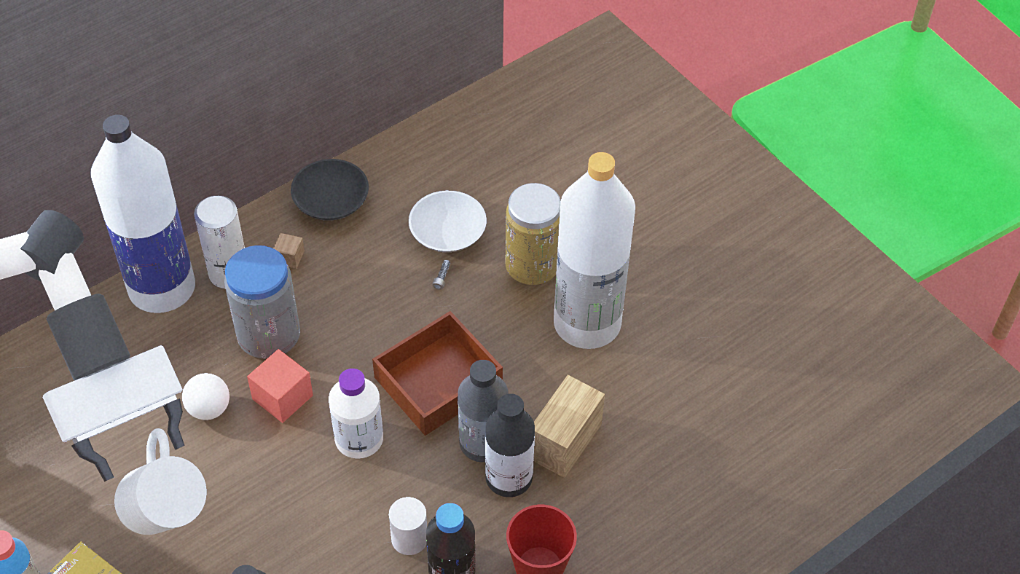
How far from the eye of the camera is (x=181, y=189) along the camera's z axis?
8.032 ft

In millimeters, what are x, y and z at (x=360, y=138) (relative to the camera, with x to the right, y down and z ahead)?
(-256, -254, 2649)

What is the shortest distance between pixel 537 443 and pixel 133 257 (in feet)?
1.802

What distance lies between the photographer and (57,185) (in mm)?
2270

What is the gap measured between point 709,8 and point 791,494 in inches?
68.01

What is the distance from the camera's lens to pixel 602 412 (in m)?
1.892

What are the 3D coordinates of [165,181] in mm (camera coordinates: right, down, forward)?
(-412, -126, 1851)

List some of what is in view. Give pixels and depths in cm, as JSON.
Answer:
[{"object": "mug", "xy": [160, 491], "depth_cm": 163.5}, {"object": "tray", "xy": [430, 371], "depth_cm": 195.5}]

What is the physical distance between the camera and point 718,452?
189.3 centimetres

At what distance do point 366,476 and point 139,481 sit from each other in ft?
1.061

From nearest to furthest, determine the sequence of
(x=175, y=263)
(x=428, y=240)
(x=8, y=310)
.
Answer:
(x=175, y=263) → (x=428, y=240) → (x=8, y=310)

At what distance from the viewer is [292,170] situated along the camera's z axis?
2.592 m

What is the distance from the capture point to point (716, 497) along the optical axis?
185.6 cm

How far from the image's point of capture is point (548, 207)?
1949 millimetres

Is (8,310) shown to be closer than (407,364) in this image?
No

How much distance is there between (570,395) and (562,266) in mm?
156

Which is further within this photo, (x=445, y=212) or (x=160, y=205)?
(x=445, y=212)

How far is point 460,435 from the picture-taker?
6.128 ft
